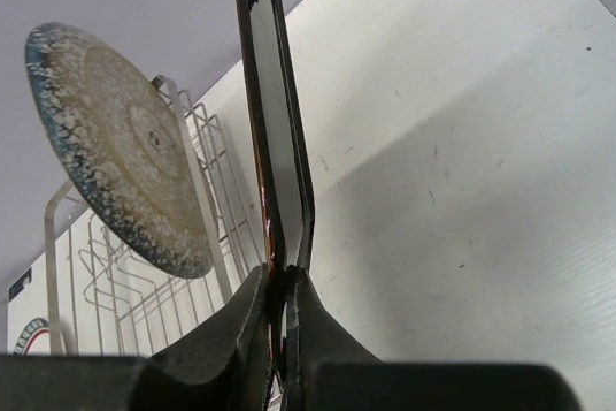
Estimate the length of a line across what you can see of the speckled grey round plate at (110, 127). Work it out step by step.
Real size ≈ 25.6 cm
Edge pixels: (42, 26), (206, 273)
Size in the image = √((206 − 42)² + (273 − 26)²) = 296 px
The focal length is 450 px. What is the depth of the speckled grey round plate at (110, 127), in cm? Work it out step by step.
Distance = focal length × real size ÷ size in the image = 450 × 25.6 ÷ 296 = 38.9 cm
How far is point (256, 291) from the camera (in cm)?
11.4
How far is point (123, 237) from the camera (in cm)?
34.6
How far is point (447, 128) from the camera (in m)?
0.413
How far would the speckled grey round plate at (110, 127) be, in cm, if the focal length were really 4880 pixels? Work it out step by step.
Distance = focal length × real size ÷ size in the image = 4880 × 25.6 ÷ 296 = 422.1 cm
